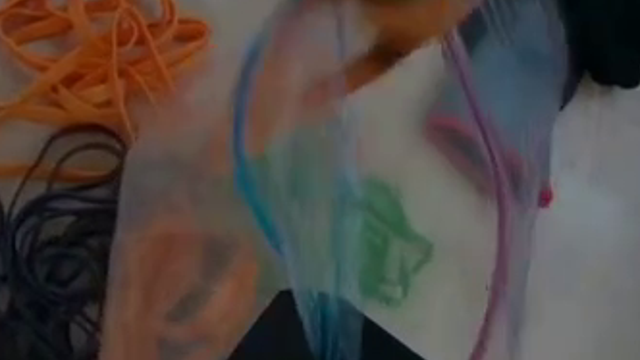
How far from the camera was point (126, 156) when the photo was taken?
253 mm

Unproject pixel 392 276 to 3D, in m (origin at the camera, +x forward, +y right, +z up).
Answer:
(0.317, 0.035, -0.049)

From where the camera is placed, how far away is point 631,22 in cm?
42.7

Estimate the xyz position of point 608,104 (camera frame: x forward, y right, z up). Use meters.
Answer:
(0.441, 0.189, 0.049)

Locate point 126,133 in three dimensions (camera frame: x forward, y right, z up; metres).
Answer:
(0.255, -0.081, 0.019)

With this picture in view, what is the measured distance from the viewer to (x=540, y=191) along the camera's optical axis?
1.273 ft

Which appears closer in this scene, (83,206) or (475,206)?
(83,206)

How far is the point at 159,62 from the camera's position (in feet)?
0.87

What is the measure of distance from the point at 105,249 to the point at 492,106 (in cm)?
24.0

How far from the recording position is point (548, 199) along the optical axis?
0.39 meters

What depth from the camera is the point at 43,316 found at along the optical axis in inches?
8.68

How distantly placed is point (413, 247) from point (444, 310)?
37 millimetres

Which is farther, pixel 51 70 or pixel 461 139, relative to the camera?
pixel 461 139

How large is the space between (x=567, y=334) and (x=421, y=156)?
138 mm

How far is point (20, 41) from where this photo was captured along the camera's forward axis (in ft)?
0.80

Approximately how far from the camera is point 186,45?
27.9 cm

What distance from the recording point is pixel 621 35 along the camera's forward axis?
0.42 m

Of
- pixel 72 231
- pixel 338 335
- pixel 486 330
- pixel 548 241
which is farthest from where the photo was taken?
pixel 548 241

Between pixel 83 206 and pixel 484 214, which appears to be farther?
pixel 484 214

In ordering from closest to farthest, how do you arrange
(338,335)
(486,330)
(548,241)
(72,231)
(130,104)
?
(338,335)
(72,231)
(130,104)
(486,330)
(548,241)

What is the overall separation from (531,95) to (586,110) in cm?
5.4

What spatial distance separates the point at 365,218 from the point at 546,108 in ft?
0.52

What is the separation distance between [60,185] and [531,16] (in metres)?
0.30
